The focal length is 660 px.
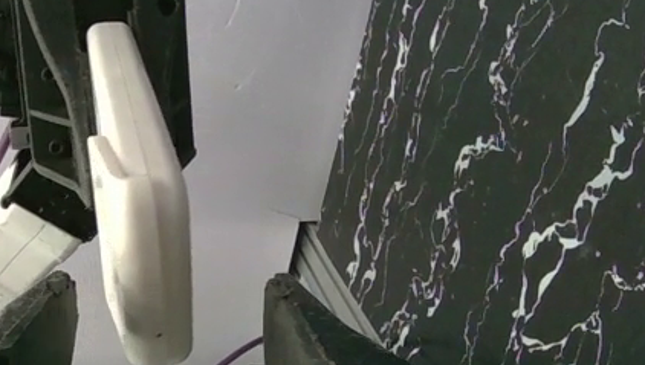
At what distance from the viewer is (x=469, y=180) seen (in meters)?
0.552

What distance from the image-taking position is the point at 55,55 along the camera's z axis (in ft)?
0.741

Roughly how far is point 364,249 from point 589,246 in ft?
0.998

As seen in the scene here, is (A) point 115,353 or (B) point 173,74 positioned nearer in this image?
(B) point 173,74

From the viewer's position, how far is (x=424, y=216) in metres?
0.612

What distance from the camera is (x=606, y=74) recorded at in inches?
17.14

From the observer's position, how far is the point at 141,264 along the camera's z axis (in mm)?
137

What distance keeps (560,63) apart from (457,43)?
0.416ft

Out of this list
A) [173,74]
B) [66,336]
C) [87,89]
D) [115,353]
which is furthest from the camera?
[115,353]

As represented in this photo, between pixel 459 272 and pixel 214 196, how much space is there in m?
0.357

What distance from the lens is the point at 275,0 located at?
73.2 cm

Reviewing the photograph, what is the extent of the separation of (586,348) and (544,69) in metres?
0.185

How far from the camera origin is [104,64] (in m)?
0.193

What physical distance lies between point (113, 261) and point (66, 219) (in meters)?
0.251

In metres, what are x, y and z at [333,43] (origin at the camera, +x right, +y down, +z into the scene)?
(0.010, -0.158, 0.774)

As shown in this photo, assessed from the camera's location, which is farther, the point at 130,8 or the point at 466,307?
the point at 466,307

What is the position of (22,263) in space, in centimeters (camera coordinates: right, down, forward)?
(-18.3, 4.9, 37.9)

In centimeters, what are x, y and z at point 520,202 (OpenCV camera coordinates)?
(13.5, 1.4, 49.4)

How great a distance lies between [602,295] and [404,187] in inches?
9.88

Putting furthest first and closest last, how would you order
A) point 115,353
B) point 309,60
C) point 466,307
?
point 115,353 → point 309,60 → point 466,307

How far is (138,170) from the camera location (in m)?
0.139

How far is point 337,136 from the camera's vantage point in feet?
2.730

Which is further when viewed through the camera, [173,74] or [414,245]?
[414,245]
